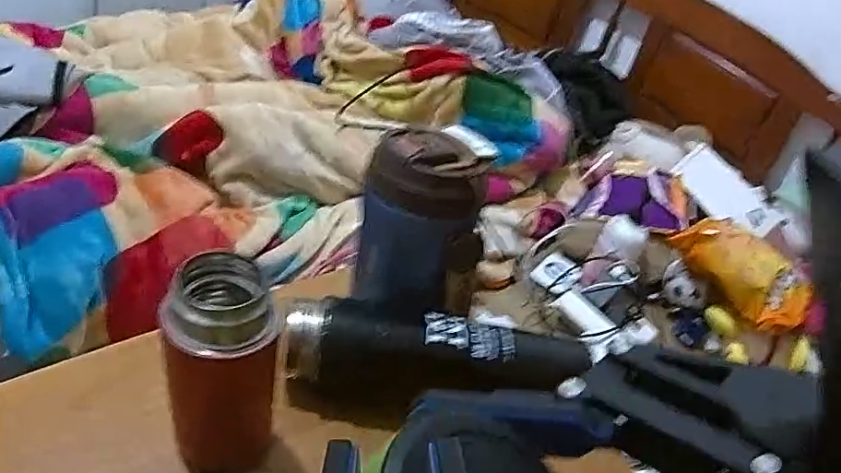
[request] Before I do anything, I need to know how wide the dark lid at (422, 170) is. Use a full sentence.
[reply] The dark lid at (422, 170) is roughly 2.9 inches across.
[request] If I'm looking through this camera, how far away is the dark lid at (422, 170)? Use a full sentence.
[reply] Seen from the camera, the dark lid at (422, 170) lies at a depth of 13.2 inches.
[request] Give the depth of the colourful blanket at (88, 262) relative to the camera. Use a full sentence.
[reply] The distance from the camera to the colourful blanket is 19.7 inches.
